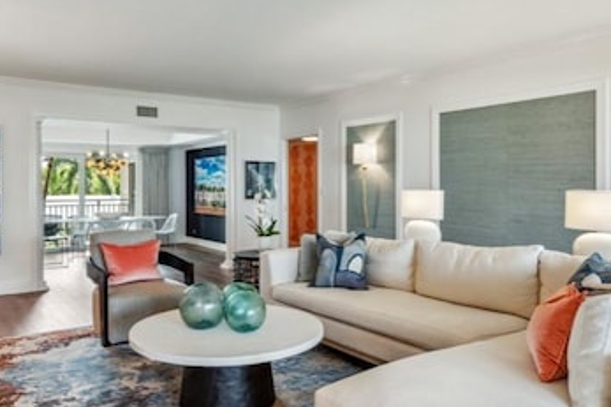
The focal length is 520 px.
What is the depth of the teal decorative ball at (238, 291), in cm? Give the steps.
Endpoints: (223, 298), (256, 288)
Actual span ≈ 19.2 cm
Span in pixels = √((256 - 223)² + (298 - 288)²) = 34 px
Distance = focal length × actual span / span in pixels = 520 × 19.2 / 34 = 293.6 cm
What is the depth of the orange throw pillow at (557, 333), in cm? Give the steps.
Endpoints: (569, 284), (546, 382)
Actual span ≈ 39.6 cm
Span in pixels = √((569 - 546)² + (382 - 284)²) = 101 px
Distance = focal length × actual span / span in pixels = 520 × 39.6 / 101 = 203.9 cm
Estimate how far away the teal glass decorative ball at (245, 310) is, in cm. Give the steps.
Endpoints: (245, 287), (245, 333)
Actual span ≈ 24.7 cm
Span in pixels = 333 - 287 = 46 px
Distance = focal length × actual span / span in pixels = 520 × 24.7 / 46 = 279.2 cm
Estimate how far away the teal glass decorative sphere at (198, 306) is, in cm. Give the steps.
Endpoints: (201, 283), (201, 330)
Actual span ≈ 25.4 cm
Span in pixels = 330 - 283 = 47 px
Distance = focal length × actual span / span in pixels = 520 × 25.4 / 47 = 281.0 cm
